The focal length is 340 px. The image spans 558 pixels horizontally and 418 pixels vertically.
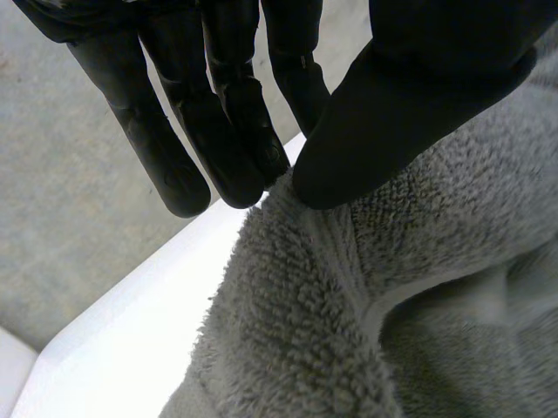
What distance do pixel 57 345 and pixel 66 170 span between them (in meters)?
0.317

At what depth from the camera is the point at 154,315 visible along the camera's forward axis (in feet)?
1.508

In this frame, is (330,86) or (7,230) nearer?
(7,230)

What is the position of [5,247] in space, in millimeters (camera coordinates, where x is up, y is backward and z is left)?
(-64, -607, 490)

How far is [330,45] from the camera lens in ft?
2.517

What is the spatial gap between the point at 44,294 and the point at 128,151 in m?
0.315

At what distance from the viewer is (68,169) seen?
62.0cm

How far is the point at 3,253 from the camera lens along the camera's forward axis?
607 millimetres

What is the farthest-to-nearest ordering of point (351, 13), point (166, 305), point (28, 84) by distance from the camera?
1. point (351, 13)
2. point (28, 84)
3. point (166, 305)

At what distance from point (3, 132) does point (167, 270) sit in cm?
36.3

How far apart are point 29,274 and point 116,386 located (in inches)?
15.25

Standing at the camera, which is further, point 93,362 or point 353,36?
point 353,36

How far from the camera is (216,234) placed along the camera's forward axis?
565 millimetres

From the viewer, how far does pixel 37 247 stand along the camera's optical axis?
2.051 feet

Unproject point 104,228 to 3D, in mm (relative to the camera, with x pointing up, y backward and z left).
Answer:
(-33, -662, 341)

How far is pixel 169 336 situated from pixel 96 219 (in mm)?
373

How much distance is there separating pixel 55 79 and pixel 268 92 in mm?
395

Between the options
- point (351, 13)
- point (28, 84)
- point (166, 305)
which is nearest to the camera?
point (166, 305)

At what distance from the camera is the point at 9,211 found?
0.598m

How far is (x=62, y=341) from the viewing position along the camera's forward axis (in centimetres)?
61.1

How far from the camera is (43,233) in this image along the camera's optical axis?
0.624m

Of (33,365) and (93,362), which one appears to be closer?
(93,362)

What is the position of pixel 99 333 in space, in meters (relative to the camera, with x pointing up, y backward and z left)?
(-0.192, -0.534, 0.283)
